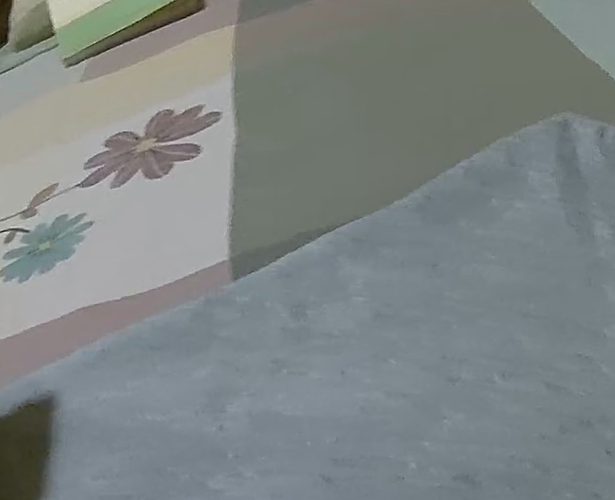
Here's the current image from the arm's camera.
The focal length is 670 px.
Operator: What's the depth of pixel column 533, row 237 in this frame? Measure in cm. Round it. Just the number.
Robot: 28
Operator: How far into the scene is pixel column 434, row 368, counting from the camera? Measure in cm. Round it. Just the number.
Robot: 24
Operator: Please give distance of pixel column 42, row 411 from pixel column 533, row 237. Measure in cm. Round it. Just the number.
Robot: 23
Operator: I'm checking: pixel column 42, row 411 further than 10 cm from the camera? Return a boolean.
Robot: True
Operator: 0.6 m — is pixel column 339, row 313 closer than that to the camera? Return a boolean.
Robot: True
